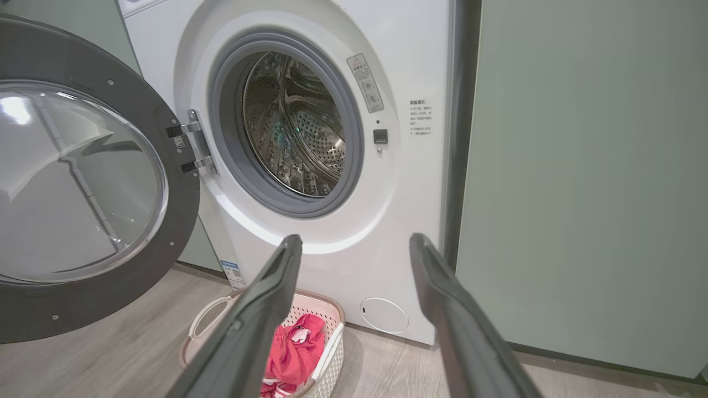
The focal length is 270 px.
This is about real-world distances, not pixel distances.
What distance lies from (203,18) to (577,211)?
66.5 centimetres

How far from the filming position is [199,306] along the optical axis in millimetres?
852

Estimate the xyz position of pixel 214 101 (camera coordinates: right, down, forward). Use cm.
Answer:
(-27.6, -23.8, 53.0)

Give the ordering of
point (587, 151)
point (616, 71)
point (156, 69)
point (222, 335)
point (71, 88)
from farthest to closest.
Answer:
point (156, 69) > point (71, 88) > point (587, 151) > point (616, 71) > point (222, 335)

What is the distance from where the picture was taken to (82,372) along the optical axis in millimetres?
669

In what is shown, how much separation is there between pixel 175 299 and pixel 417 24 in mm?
1013

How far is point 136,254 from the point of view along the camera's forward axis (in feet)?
1.642

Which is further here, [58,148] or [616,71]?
[58,148]

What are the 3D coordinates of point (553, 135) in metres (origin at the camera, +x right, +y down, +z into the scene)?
(0.257, -0.111, 0.342)

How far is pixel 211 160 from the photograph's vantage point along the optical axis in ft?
2.009

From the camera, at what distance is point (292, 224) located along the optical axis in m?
0.616

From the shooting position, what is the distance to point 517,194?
0.395 metres

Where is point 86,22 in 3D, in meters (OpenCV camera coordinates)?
(-0.593, -0.440, 0.555)

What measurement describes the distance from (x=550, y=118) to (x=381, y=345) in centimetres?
57.5

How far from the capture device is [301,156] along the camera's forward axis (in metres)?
0.549

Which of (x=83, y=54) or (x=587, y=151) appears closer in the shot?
(x=587, y=151)

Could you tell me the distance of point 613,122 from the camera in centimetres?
31.2

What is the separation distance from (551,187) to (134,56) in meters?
0.811

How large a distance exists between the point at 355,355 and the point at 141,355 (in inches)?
22.76

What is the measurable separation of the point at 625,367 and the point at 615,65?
52.5cm

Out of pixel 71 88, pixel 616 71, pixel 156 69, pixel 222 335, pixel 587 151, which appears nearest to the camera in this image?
pixel 222 335

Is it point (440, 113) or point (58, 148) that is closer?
point (440, 113)

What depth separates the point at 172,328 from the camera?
780mm
